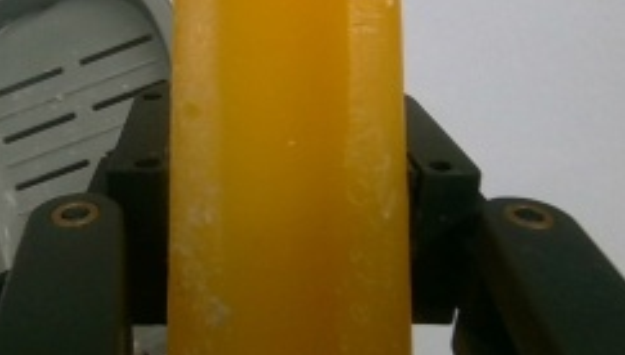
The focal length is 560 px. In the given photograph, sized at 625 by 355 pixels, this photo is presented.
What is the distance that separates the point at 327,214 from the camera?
0.244 ft

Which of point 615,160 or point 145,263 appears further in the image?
point 615,160

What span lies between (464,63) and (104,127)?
0.162 m

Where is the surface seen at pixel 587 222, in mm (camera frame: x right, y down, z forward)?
(115, 18, 256)

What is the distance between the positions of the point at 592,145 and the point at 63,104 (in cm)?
22.5

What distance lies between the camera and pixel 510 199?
8.5cm

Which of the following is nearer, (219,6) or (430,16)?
(219,6)

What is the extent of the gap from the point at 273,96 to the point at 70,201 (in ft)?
0.107

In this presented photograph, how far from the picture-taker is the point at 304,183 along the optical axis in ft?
0.243

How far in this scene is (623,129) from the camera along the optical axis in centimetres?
27.1

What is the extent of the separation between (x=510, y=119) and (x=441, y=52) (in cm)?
4.2

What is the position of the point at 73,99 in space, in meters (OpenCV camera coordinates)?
(-0.078, -0.025, 0.172)

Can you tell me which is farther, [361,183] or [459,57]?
[459,57]

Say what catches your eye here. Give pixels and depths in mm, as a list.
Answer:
- grey soap dish (9,104): 170 mm
- orange soap bar (286,142): 74 mm

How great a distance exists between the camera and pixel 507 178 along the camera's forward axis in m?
0.250

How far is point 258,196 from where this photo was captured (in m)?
0.073

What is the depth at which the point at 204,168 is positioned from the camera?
0.073m

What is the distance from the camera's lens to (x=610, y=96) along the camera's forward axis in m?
0.274
